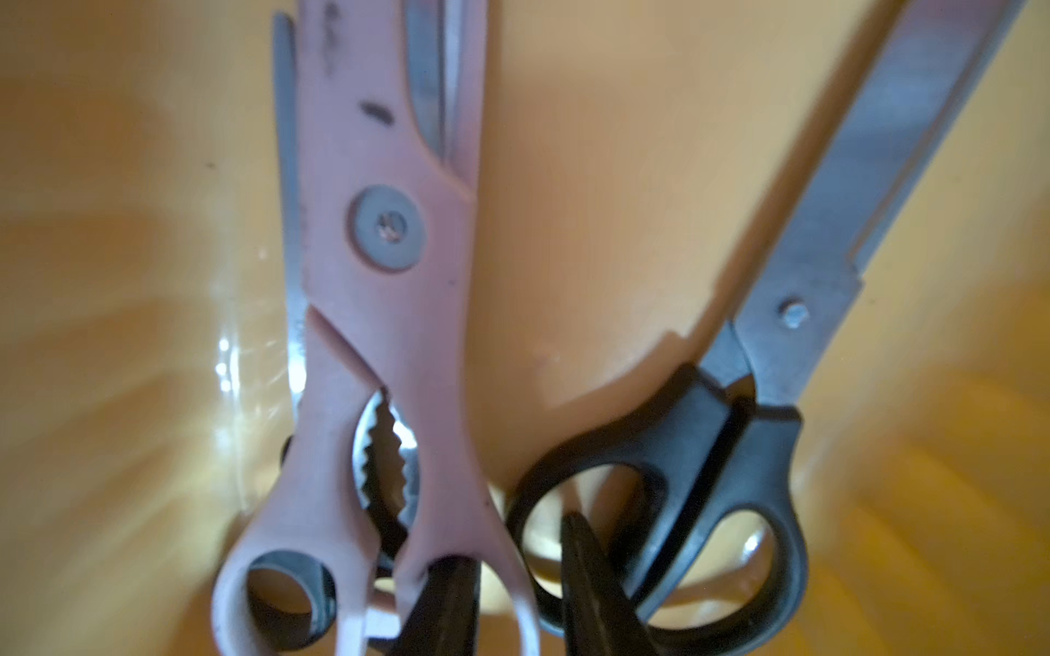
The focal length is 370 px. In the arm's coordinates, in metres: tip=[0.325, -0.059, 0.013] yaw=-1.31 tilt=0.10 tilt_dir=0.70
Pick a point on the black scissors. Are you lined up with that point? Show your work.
Black scissors: pixel (709, 449)
Going straight down, the gripper lands at: (521, 533)
Gap right in the image ≈ 0.042 m
Gap up in the image ≈ 0.028 m
Image right, in the arm's axes = (cos(yaw), sin(yaw)) = (cos(-1.31), sin(-1.31)) = (0.258, -0.966)
Image up, in the arm's axes = (-sin(yaw), cos(yaw)) = (0.966, 0.258)
Move = gap right × image right + gap up × image up = 0.042 × (0.258, -0.966) + 0.028 × (0.966, 0.258) = (0.038, -0.033) m
Goal = tip + move = (0.325, -0.059) + (0.038, -0.033) = (0.363, -0.092) m
Distance to move = √(0.038² + (-0.033)²) = 0.050 m
Lined up (within 0.02 m)? 0.050 ≥ 0.02, so no
